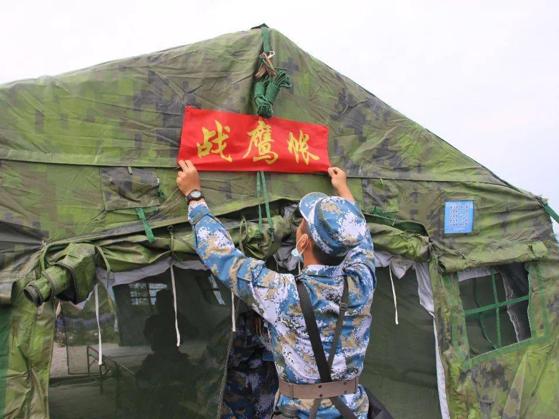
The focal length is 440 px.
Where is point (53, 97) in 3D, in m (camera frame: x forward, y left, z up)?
(2.20, 1.14, 0.56)

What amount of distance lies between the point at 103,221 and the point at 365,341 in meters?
1.47

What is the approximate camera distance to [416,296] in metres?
3.69

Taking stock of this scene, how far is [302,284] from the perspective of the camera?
2055 millimetres

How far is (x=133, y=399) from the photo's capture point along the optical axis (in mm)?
2879

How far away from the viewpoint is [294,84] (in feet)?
9.71

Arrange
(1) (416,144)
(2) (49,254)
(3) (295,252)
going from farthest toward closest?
(1) (416,144) → (3) (295,252) → (2) (49,254)

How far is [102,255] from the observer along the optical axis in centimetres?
212

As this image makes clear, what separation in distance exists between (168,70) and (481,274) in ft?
9.55

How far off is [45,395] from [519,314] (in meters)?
3.65

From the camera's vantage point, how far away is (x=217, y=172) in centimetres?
263

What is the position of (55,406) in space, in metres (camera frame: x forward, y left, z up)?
(2.76, 1.41, -1.24)

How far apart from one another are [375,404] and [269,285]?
0.87 m

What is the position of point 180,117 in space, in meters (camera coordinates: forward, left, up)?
(2.53, 0.57, 0.53)

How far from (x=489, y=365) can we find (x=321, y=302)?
2.05 m

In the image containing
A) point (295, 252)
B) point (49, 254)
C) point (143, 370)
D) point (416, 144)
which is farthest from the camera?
point (416, 144)

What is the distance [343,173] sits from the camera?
3.05 meters

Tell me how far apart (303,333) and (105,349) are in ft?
4.84

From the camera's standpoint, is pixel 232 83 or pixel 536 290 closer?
pixel 232 83

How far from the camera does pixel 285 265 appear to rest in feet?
9.70

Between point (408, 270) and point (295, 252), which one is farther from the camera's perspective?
point (408, 270)

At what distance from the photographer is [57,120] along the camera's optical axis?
2.20 metres

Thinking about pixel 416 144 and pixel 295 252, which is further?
pixel 416 144
